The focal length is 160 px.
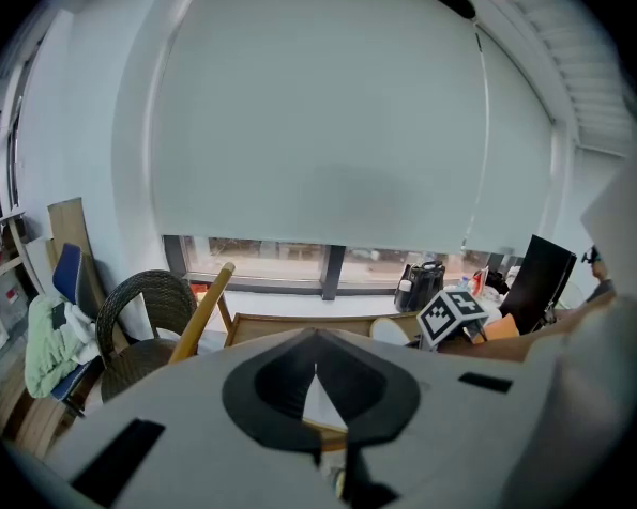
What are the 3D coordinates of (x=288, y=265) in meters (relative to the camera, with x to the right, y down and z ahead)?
(-0.193, 0.073, 1.027)

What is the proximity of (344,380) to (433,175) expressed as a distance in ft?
2.966

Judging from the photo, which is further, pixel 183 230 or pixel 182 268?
pixel 182 268

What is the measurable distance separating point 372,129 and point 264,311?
97.5cm

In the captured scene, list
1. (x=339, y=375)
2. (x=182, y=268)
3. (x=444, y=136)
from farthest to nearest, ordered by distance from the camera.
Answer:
1. (x=182, y=268)
2. (x=444, y=136)
3. (x=339, y=375)

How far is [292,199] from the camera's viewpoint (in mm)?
623

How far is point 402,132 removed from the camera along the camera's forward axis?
1.801 feet

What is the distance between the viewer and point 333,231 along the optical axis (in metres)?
0.703

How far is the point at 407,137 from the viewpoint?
0.560 metres

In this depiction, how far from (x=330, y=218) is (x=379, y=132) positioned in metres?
0.424

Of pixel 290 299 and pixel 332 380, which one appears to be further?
pixel 290 299

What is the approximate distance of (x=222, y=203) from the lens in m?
0.590

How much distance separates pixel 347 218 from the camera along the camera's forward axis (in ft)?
2.253

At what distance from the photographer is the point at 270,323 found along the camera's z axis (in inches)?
15.65

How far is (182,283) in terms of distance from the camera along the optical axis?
466 mm

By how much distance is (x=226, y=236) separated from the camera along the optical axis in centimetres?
65.3

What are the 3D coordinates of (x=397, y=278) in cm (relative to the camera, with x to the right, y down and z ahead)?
(59.3, 18.2, 114.2)

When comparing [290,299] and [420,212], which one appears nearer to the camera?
[420,212]

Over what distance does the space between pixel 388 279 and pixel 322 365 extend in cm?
115.1

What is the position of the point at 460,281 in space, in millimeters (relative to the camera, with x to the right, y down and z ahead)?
(1046, 207, 968)

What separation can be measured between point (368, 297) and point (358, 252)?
0.304 m

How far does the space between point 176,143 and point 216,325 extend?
82.8 cm

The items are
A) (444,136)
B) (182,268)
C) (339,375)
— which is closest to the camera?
(339,375)
